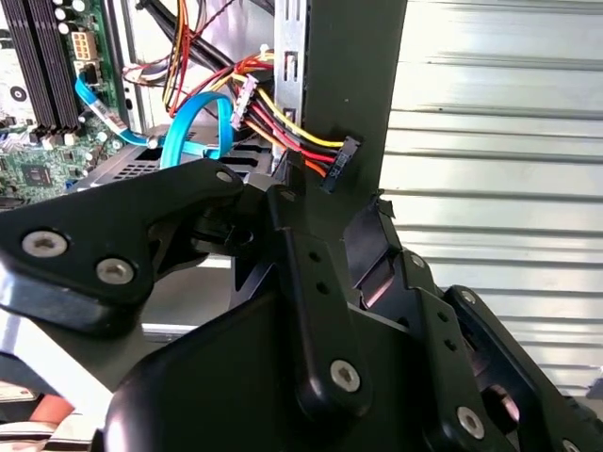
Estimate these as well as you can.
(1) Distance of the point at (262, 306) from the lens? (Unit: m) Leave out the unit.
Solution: 0.079
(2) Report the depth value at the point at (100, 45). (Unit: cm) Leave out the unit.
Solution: 28.6
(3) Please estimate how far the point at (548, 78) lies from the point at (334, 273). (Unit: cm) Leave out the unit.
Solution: 32.9
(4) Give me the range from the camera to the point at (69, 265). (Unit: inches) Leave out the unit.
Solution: 2.5
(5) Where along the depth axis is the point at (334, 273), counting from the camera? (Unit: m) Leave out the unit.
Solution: 0.089
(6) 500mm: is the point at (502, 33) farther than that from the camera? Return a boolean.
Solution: false
